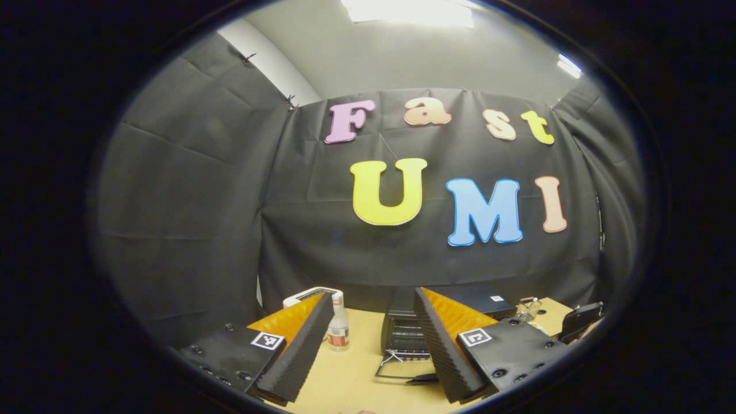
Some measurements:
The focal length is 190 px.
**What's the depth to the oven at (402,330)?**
I'd estimate 15 in.

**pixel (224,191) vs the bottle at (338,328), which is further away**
Looks like pixel (224,191).

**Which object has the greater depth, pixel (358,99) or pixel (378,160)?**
Looks like pixel (358,99).

